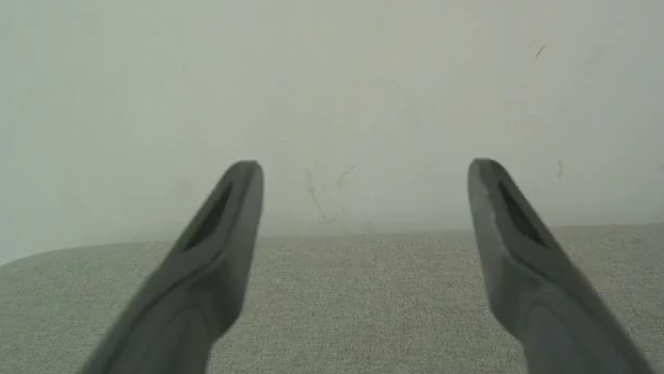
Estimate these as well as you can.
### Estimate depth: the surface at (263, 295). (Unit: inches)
15.0 in

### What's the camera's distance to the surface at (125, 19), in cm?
50.9 cm

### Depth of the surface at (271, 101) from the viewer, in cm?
53.1 cm

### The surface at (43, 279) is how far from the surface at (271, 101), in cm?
24.7 cm

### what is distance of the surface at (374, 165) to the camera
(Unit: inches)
21.7 in

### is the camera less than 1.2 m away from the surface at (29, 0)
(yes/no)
yes

